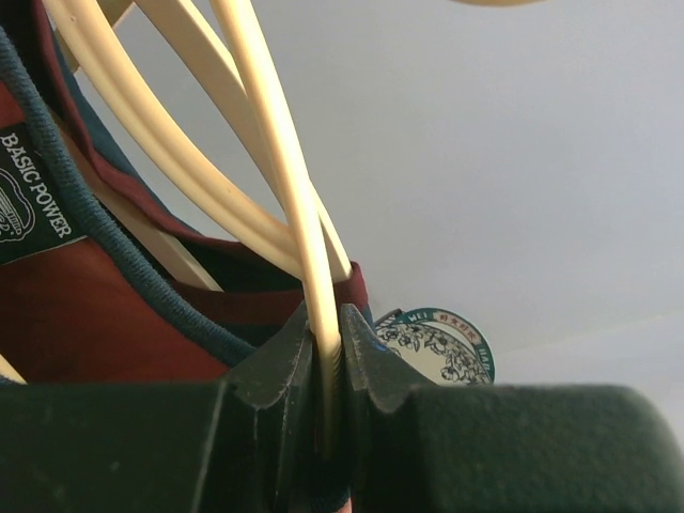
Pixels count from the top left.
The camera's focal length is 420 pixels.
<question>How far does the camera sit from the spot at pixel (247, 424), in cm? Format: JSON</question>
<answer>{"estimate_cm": 4.5}</answer>
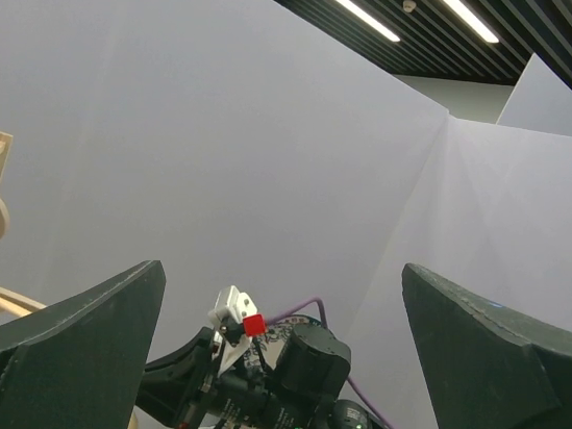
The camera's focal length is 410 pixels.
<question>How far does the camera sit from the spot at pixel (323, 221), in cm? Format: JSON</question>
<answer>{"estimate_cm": 102.0}</answer>
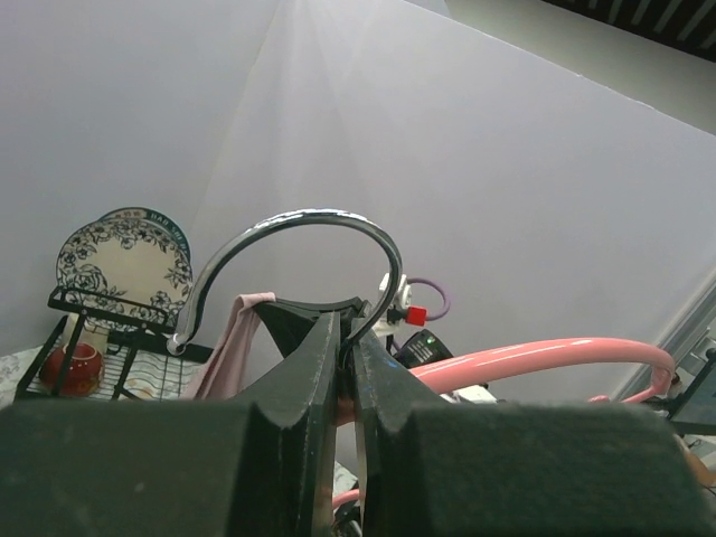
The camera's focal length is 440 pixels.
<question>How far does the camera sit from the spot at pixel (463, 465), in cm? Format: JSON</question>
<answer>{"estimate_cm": 3.2}</answer>
